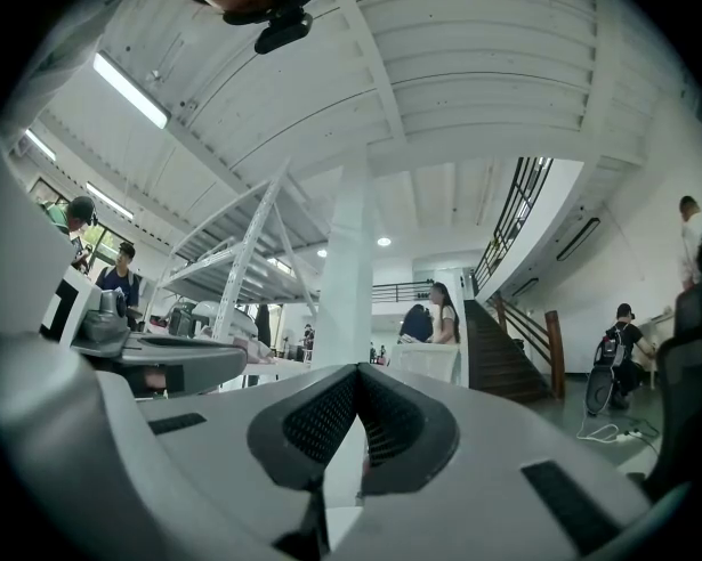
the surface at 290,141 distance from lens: 54.0 in
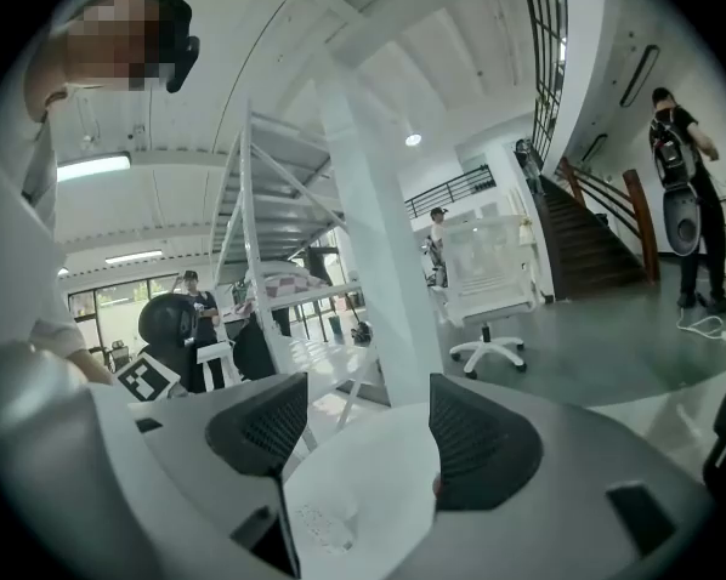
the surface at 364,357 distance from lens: 35.4 in
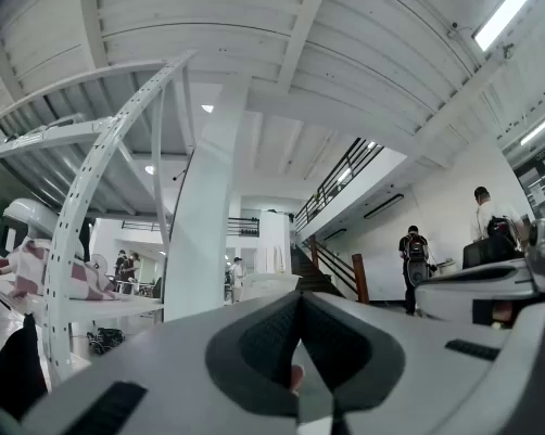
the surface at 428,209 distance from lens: 91.6 in
